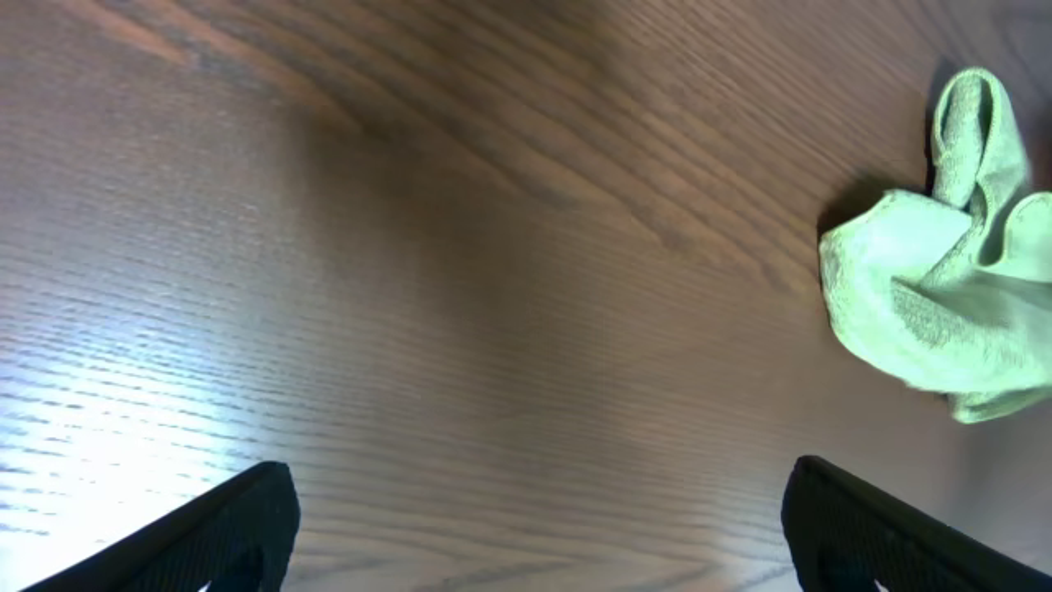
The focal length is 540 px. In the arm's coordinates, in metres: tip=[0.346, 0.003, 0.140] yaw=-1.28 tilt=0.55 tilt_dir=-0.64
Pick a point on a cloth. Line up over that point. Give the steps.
Cloth: at (937, 263)
Where the gripper would land: (372, 329)
Offset right in the picture ≈ 0.390 m
Offset up in the picture ≈ 0.021 m
Picture right, in the arm's axes = (cos(yaw), sin(yaw)) = (cos(-1.28), sin(-1.28)) = (0.287, -0.958)
Picture up, in the arm's axes = (-sin(yaw), cos(yaw)) = (0.958, 0.287)
Move = offset right × picture right + offset up × picture up = 0.390 × (0.287, -0.958) + 0.021 × (0.958, 0.287) = (0.132, -0.368) m
Target = tip + move = (0.346, 0.003) + (0.132, -0.368) = (0.478, -0.365) m
Distance to move = √(0.132² + (-0.368)²) = 0.391 m
Already lined up (within 0.02 m)? 0.391 ≥ 0.02, so no
